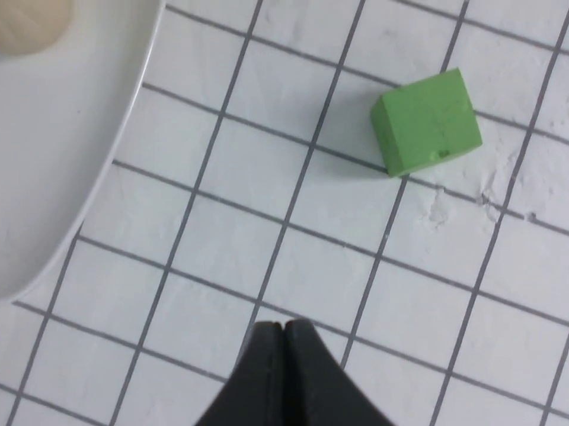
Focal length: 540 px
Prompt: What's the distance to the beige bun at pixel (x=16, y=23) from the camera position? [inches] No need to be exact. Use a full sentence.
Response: The camera sees the beige bun at pixel (x=16, y=23) at a depth of 10 in.

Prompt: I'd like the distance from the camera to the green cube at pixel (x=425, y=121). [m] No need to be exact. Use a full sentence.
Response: The range from the camera to the green cube at pixel (x=425, y=121) is 0.22 m.

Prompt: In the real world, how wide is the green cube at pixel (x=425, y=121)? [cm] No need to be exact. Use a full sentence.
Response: Measured across, the green cube at pixel (x=425, y=121) comes to 4 cm.

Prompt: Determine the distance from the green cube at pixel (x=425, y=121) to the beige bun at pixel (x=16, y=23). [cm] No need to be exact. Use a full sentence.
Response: The distance of the green cube at pixel (x=425, y=121) from the beige bun at pixel (x=16, y=23) is about 18 cm.

